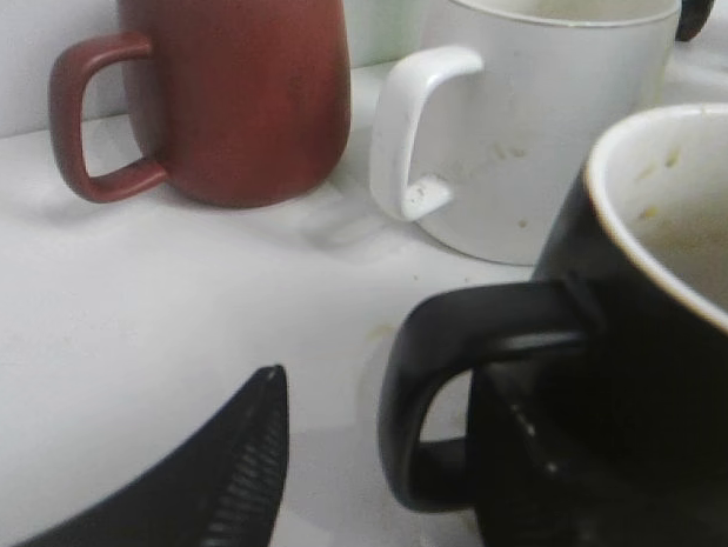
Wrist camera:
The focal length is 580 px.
Q: Depth of the cup at column 652, row 380 from the viewer in centimetres? Round it. Leave out the unit.
A: 9
Q: How far is it from the spot at pixel column 429, row 195 over to the cup at column 652, row 380 in centimetres? Round it. Leave out the unit.
A: 12
Q: For this photo, is the spot at pixel column 636, row 406 or the spot at pixel column 259, row 339 closer to the camera?
A: spot at pixel column 636, row 406
Q: Estimate the camera's range to the spot at pixel column 388, row 409. Use centimetres. Round it. Leave out the unit.
A: 11
Q: what depth is the spot at pixel column 548, row 46 at
Use centimetres. Round it. Leave out the unit.
A: 16
Q: So how far is the spot at pixel column 388, row 409 from the spot at pixel column 548, row 46 in centimetres? Round it. Leave out the unit.
A: 11
Q: How far from the camera would you say the spot at pixel column 429, row 195 is in centimetres? Round it. Leave out the unit.
A: 20
